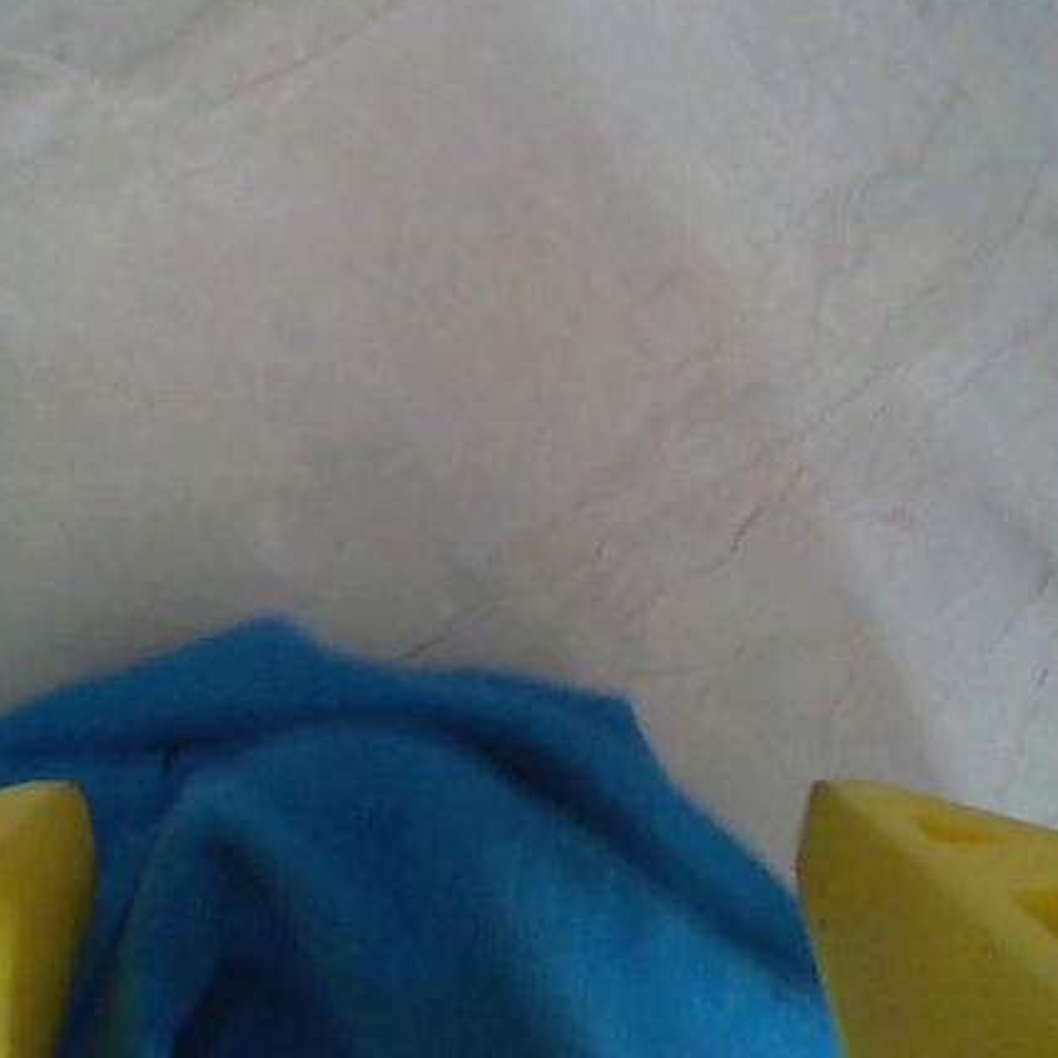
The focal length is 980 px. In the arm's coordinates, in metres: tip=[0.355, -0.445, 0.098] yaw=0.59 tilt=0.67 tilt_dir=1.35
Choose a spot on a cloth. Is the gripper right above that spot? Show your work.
Cloth: at (361, 858)
Going straight down, the gripper lands at: (435, 827)
Error right in the picture ≈ -0.007 m
Error up in the picture ≈ -0.003 m
Picture right, in the arm's axes = (cos(yaw), sin(yaw)) = (cos(0.59), sin(0.59)) = (0.831, 0.556)
Picture up, in the arm's axes = (-sin(yaw), cos(yaw)) = (-0.556, 0.831)
Move = error right × picture right + error up × picture up = -0.007 × (0.831, 0.556) + (-0.003) × (-0.556, 0.831) = (-0.004, -0.006) m
New position = tip + move = (0.355, -0.445) + (-0.004, -0.006) = (0.351, -0.451) m
Length of the move = √((-0.004)² + (-0.006)²) = 0.007 m
Lined up (within 0.02 m)? 0.007 < 0.02, so yes
